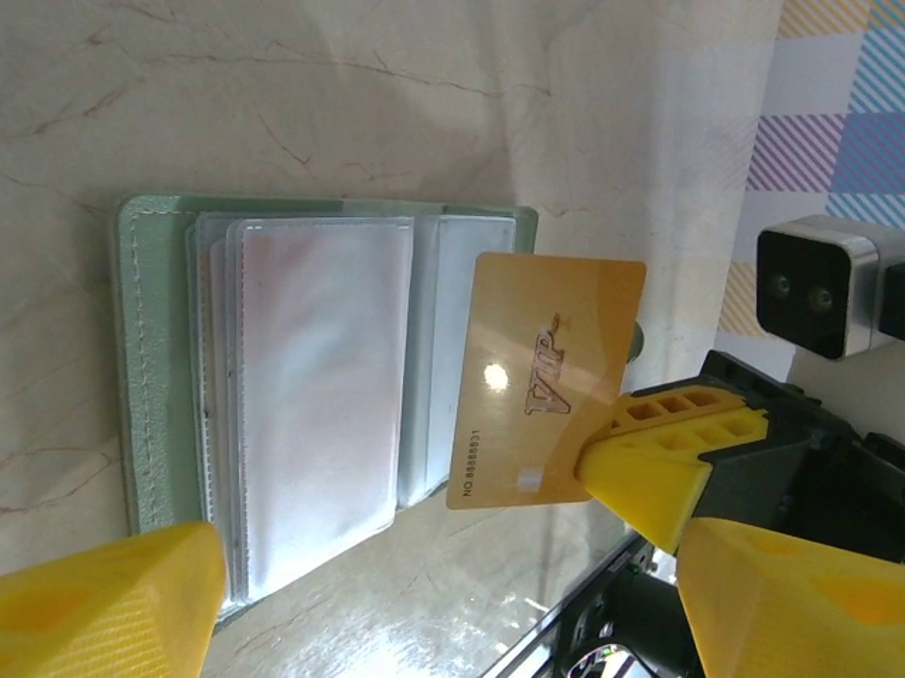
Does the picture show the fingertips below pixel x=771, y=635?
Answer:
No.
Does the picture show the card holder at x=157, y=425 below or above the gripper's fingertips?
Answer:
Above.
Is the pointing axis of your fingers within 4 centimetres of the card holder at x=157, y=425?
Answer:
No.
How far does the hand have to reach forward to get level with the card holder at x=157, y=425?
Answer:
27 millimetres.
